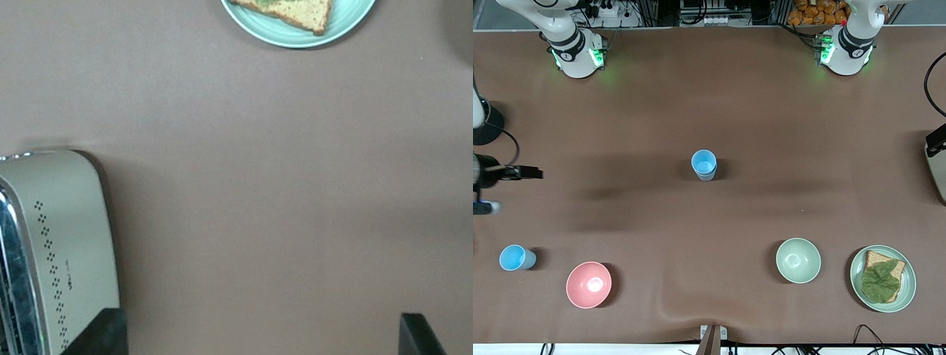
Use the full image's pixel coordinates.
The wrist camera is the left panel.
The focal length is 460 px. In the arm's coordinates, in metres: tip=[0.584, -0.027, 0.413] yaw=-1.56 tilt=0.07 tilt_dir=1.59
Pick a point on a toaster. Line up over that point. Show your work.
Toaster: at (13, 264)
Where the gripper would land: (308, 183)
Error right in the image: about -0.268 m
Error up in the image: about -0.050 m
Image right, in the arm's axes = (cos(yaw), sin(yaw)) = (cos(-1.56), sin(-1.56)) = (0.011, -1.000)
Image up, in the arm's axes = (-sin(yaw), cos(yaw)) = (1.000, 0.011)
Move = error right * image right + error up * image up = -0.268 * (0.011, -1.000) + (-0.050) * (1.000, 0.011) = (-0.053, 0.267) m
Target = tip + move = (0.584, -0.027) + (-0.053, 0.267) = (0.531, 0.240) m
Length of the move = sqrt((-0.053)^2 + 0.267^2) = 0.272 m
Lined up before moving (within 0.02 m)? 0.272 >= 0.02, so no
